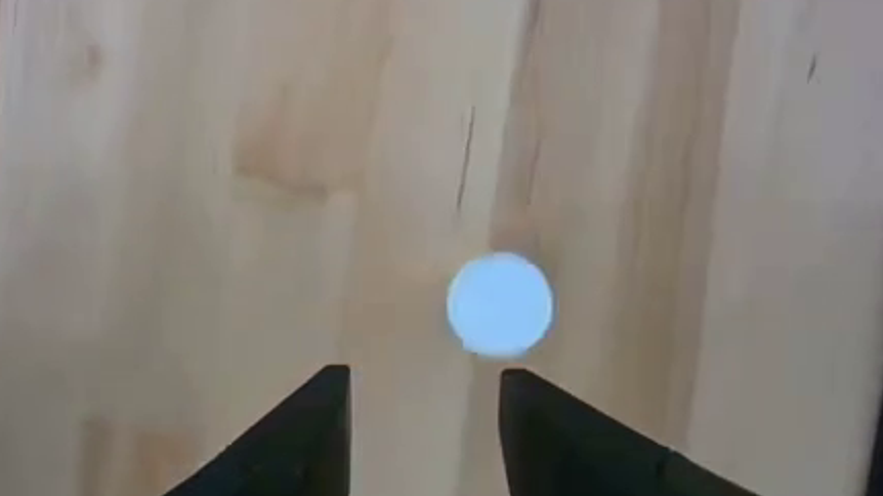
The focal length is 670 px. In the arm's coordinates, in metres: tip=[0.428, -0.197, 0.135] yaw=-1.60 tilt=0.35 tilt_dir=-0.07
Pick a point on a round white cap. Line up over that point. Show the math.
Round white cap: pixel (500, 304)
Where the gripper would land: (395, 333)
Gap right in the image ≈ 0.024 m
Gap up in the image ≈ 0.012 m
Image right, in the arm's axes = (cos(yaw), sin(yaw)) = (cos(-1.60), sin(-1.60)) = (-0.029, -1.000)
Image up, in the arm's axes = (-sin(yaw), cos(yaw)) = (1.000, -0.029)
Move = gap right · image right + gap up · image up = 0.024 · (-0.029, -1.000) + 0.012 · (1.000, -0.029) = (0.011, -0.024) m
New position = tip + move = (0.428, -0.197) + (0.011, -0.024) = (0.439, -0.221) m
Length of the move = √(0.011² + (-0.024)²) = 0.026 m
Lined up to begin with (within 0.02 m)? 0.026 ≥ 0.02, so no
